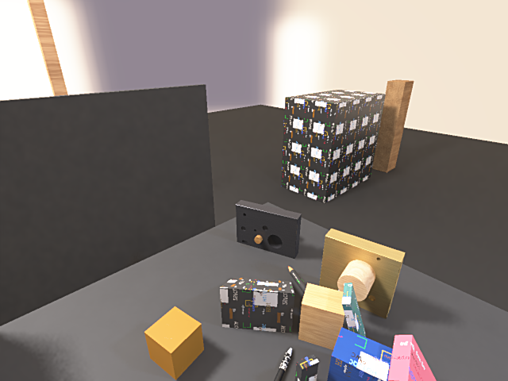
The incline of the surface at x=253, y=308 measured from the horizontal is 90 degrees.
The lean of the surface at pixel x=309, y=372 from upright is 0 degrees.
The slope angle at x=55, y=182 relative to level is 90 degrees.
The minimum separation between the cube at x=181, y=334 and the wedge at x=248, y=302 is 52 mm.
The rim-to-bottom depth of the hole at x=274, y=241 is 20 mm.
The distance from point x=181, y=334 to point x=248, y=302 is 120 mm.
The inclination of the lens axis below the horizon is 25 degrees.
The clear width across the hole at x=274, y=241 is 39 mm.
